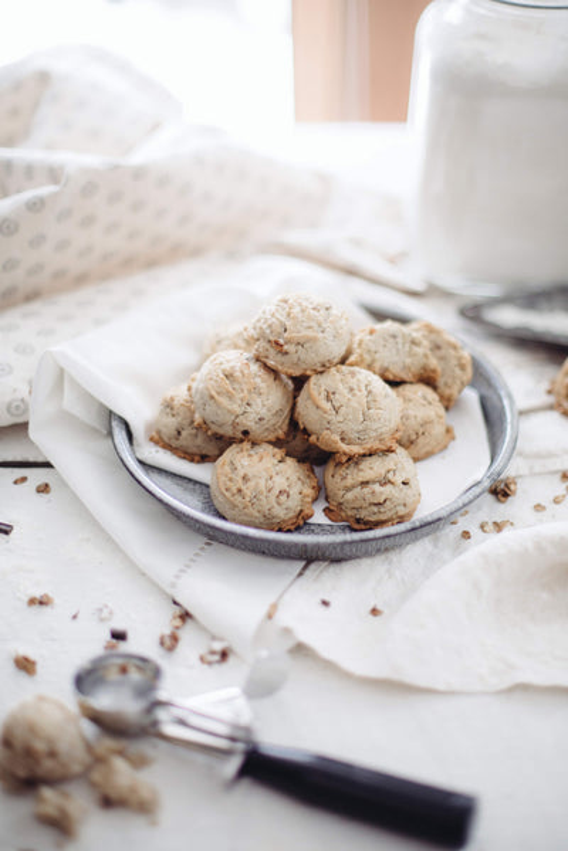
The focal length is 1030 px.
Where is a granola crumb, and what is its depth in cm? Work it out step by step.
Location: (58, 810)
Endpoints: (37, 792), (78, 824)
Apparent size = sqrt((78 - 37)^2 + (824 - 792)^2) = 52 px
Physical size ≈ 2.0 cm
Distance = focal length * physical size / apparent size = 1030 * 2.0 / 52 = 39.6 cm
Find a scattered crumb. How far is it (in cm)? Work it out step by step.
Location: (122, 786)
Endpoints: (94, 768), (156, 809)
Apparent size = sqrt((156 - 94)^2 + (809 - 768)^2) = 74 px
Physical size ≈ 2.9 cm
Distance = focal length * physical size / apparent size = 1030 * 2.9 / 74 = 40.4 cm
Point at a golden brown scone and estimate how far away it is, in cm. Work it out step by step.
Location: (263, 487)
Endpoints: (213, 473), (313, 501)
Apparent size = sqrt((313 - 213)^2 + (501 - 473)^2) = 104 px
Physical size ≈ 5.1 cm
Distance = focal length * physical size / apparent size = 1030 * 5.1 / 104 = 50.5 cm
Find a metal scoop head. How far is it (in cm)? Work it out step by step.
Location: (158, 712)
Endpoints: (75, 681), (252, 732)
Apparent size = sqrt((252 - 75)^2 + (732 - 681)^2) = 184 px
Physical size ≈ 7.5 cm
Distance = focal length * physical size / apparent size = 1030 * 7.5 / 184 = 42.0 cm
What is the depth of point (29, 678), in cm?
45.3
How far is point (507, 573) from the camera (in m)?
0.493
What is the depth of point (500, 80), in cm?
65.9
